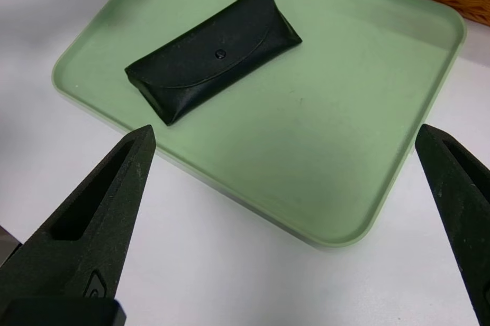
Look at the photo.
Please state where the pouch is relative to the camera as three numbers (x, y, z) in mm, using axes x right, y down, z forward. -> (-38, -89, 332)
